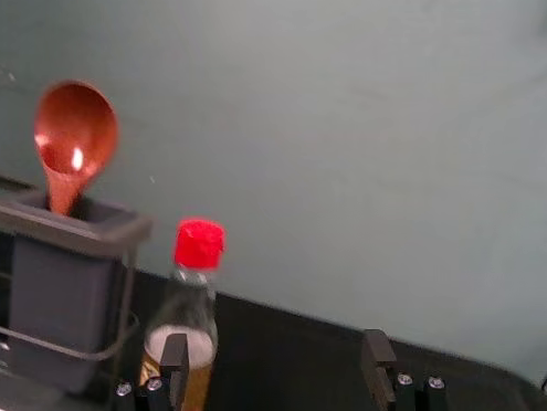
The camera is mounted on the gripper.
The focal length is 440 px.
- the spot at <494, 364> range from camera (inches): 34.4
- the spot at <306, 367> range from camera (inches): 18.2
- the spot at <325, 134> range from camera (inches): 31.3
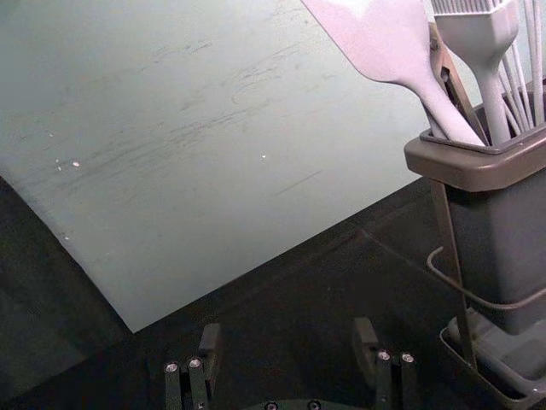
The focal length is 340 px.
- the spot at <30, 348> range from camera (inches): 21.9
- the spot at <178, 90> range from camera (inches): 24.2
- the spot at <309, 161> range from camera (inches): 29.5
